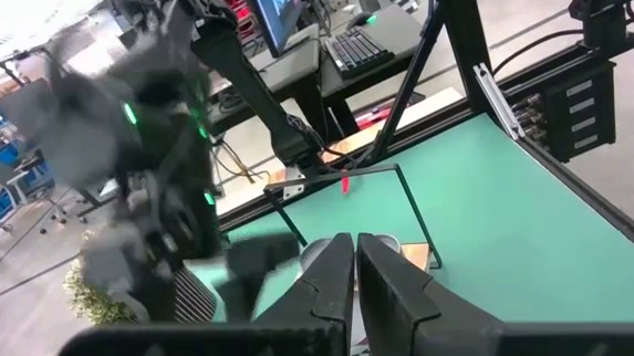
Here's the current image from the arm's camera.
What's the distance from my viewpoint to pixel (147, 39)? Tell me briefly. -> Measured from the camera, pixel (147, 39) is 31.8 centimetres away.
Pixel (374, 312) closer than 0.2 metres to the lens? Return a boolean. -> true
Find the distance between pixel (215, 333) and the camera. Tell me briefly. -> The z-distance from the camera to pixel (215, 333) is 3.5 centimetres.
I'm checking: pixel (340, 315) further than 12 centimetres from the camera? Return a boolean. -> false
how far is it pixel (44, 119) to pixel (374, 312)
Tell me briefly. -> Pixel (374, 312) lies at a distance from pixel (44, 119) of about 24.7 centimetres.
